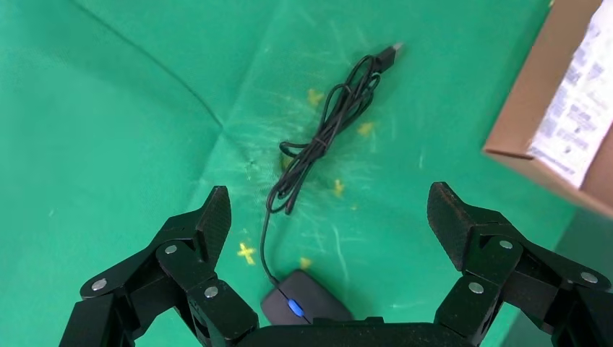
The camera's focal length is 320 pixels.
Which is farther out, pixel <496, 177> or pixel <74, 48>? pixel <496, 177>
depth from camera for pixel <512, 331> ~417 millimetres
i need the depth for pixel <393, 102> ~290 millimetres
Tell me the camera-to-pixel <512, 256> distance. ~92 millimetres
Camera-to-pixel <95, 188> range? ~231 millimetres
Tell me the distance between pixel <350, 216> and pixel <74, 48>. ~253 millimetres
